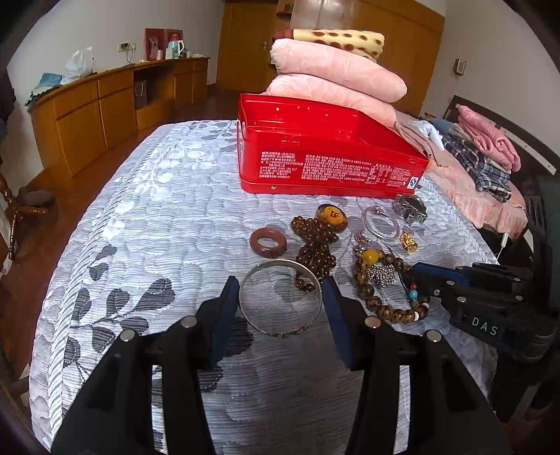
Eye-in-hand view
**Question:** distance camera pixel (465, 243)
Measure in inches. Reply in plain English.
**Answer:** The range from the camera to pixel (465, 243) is 9.0in.

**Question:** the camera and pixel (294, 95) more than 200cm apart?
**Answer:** no

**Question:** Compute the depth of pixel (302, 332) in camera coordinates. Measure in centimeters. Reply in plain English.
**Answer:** Pixel (302, 332) is at a depth of 12.8cm.

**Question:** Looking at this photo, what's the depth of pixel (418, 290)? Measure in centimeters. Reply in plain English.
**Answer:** Looking through the camera, pixel (418, 290) is about 15.0cm away.

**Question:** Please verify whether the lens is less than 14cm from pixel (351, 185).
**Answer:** no

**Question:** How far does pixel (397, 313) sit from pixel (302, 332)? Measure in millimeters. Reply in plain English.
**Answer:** The straight-line distance between pixel (302, 332) and pixel (397, 313) is 75mm.

